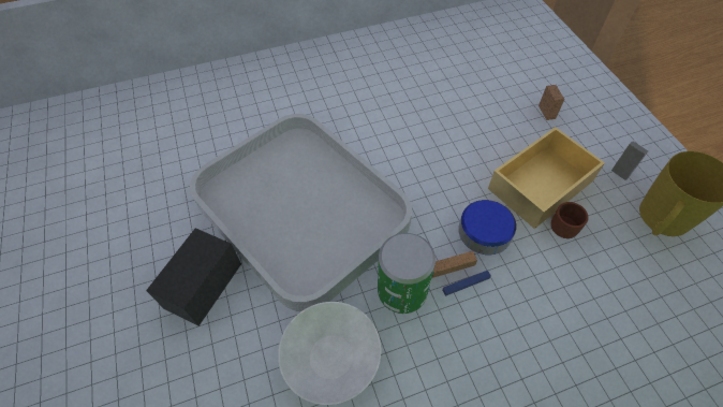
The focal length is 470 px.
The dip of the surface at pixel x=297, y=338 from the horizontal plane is 38 deg.
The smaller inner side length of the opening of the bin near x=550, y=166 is 3.7 inches.
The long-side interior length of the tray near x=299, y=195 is 11.7 inches.
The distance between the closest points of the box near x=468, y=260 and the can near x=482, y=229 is 0.3 inches.
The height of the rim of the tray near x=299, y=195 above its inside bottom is 1.1 inches.
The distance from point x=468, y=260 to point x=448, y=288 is 2.1 inches.
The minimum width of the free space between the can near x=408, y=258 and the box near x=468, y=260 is 0.5 inches.
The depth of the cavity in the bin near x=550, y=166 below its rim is 1.8 inches.
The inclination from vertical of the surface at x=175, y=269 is 90 deg.
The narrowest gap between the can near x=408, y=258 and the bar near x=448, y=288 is 0.9 inches.
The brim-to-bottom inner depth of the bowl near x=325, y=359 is 1.2 inches.
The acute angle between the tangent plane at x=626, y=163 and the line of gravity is 0 deg.
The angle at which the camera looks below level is 56 deg.
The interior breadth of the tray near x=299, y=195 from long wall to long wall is 9.2 inches.
